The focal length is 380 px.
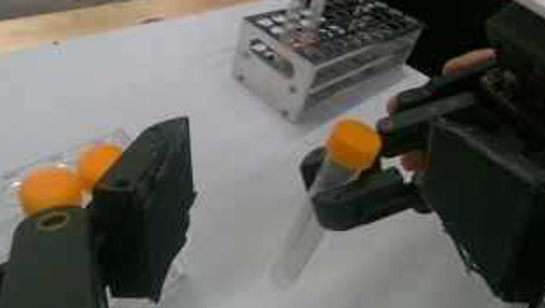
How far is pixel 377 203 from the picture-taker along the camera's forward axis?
0.17 meters

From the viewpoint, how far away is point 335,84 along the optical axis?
416 mm

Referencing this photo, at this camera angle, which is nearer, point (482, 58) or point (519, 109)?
point (519, 109)

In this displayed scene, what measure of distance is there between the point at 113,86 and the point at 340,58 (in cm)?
23.1

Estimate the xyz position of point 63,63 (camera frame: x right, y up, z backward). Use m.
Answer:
(-0.215, 0.093, -0.385)

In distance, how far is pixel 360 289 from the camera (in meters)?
0.28

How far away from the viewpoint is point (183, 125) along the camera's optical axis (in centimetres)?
9.5

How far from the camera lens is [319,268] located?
11.31 inches

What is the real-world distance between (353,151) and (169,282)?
0.538 ft

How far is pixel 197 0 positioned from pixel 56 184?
53.8 centimetres

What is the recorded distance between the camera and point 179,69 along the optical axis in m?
0.42

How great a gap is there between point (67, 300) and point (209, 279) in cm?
21.9

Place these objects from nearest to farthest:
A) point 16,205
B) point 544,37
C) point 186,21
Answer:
point 544,37, point 16,205, point 186,21

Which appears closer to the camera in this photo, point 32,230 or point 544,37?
point 32,230

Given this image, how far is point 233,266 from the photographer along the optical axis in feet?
0.89

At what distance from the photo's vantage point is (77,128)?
328 millimetres

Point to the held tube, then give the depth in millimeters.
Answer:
(311, 217), 182 millimeters

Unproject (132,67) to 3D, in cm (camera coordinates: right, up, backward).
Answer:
(-15.2, 9.4, -40.8)
